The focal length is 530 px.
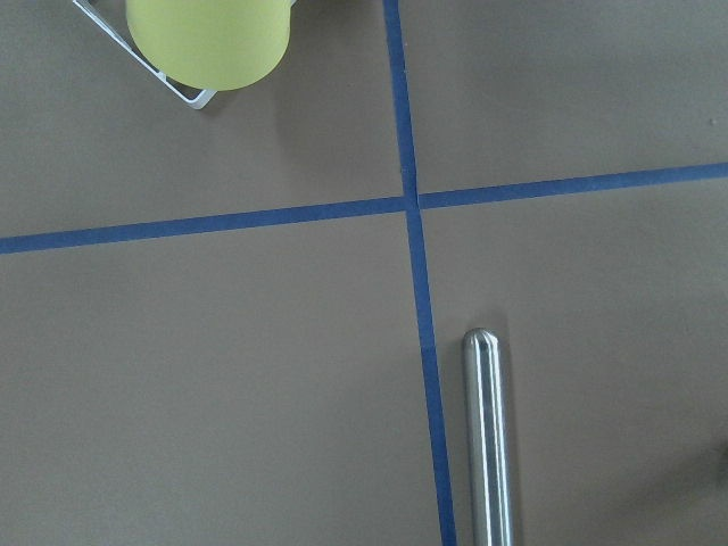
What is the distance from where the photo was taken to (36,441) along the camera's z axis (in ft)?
1.065

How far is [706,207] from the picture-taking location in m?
0.348

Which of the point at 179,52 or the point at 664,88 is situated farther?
the point at 664,88

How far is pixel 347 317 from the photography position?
0.335 m

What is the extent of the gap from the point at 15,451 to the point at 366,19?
34.5cm

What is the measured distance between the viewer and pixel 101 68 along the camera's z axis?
324 millimetres

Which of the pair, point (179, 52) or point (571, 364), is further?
point (571, 364)

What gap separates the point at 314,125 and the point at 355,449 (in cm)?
20.6

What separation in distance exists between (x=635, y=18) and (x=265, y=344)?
31.8cm

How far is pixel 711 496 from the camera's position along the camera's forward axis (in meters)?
0.350

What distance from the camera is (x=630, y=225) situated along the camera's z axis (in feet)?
1.131

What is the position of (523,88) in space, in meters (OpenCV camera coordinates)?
(0.102, -0.121, 0.339)

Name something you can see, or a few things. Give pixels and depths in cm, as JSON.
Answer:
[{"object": "steel muddler", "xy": [488, 445], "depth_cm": 33.1}]

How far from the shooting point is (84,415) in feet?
1.070

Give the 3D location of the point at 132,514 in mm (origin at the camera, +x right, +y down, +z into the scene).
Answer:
(-144, 149, 328)

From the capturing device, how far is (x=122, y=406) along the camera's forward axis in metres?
0.327

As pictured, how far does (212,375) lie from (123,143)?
153 millimetres
